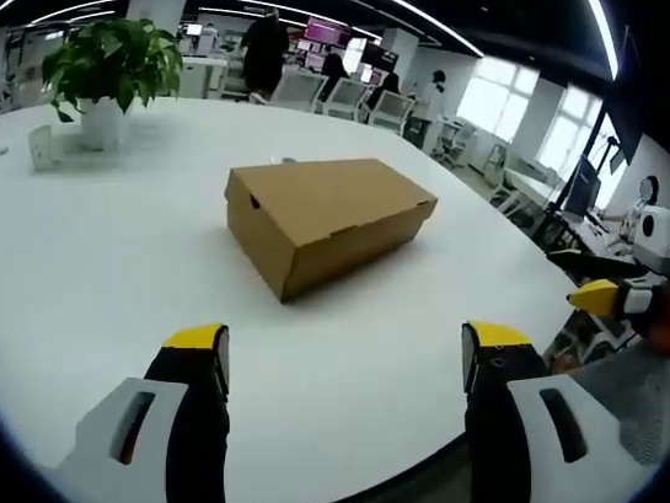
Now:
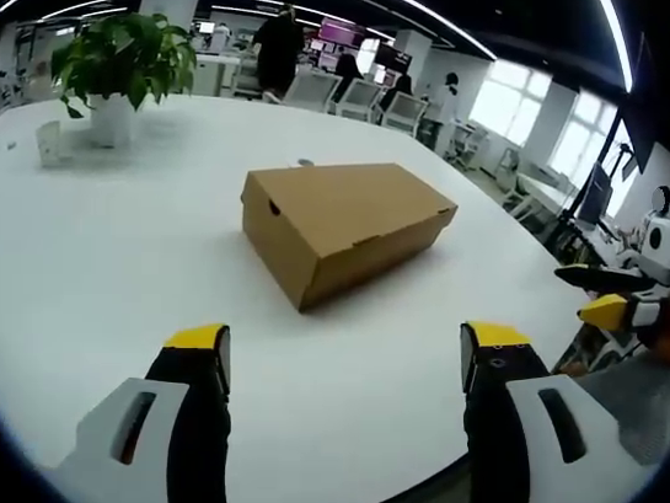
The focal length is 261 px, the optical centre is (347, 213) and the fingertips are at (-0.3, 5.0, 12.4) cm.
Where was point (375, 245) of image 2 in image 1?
[356, 237]
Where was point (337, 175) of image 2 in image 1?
[318, 170]
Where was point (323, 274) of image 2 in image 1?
[302, 264]
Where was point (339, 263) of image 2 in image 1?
[319, 254]
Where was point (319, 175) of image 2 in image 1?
[299, 171]
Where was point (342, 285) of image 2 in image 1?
[324, 277]
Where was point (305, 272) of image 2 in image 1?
[284, 262]
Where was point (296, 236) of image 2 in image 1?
[275, 228]
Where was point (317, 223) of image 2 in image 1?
[296, 216]
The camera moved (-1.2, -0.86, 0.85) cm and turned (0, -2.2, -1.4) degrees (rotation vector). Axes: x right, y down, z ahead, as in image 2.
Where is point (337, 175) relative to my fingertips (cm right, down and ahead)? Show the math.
In image 1: (318, 170)
Lens distortion: small
Without the rotation = (318, 170) rotated by (0, 2.2, 1.4) degrees = (329, 170)
Disparity in x = 329 - 337 = -8 px, too small to triangulate
Estimated depth ≈ 35.9 cm
Right of the camera = (x - centre x) × depth / focal length = (337 - 347) × 35.9 / 261 = -1.4 cm
Down from the camera = (y - centre y) × depth / focal length = (175 - 213) × 35.9 / 261 = -5.2 cm
From the fingertips = (right, down, depth) - fingertips = (-1.4, -5.2, 35.9) - (-0.3, 5.0, 12.4) = (-1.1, -10.2, 23.5) cm
Would closing now pinch that exact spot? no
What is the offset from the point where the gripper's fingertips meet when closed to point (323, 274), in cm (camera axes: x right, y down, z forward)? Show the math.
In image 1: (302, 264)
Lens distortion: too large to triangulate
Estimated depth ≈ 23.7 cm
Right of the camera ≈ -2.2 cm
Down from the camera ≈ 5.7 cm
From the fingertips = (right, down, depth) - fingertips = (-2.2, 5.7, 23.7) - (-0.3, 5.0, 12.4) = (-1.9, 0.7, 11.3) cm
Would closing now pinch that exact spot? no
